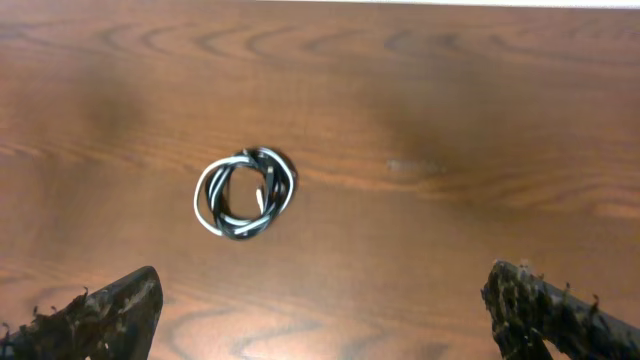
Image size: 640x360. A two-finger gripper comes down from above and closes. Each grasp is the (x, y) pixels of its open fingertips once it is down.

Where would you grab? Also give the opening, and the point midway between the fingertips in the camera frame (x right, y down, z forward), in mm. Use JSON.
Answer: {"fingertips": [[249, 189], [290, 164]], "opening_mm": 69, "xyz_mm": [-68, -2, 473]}

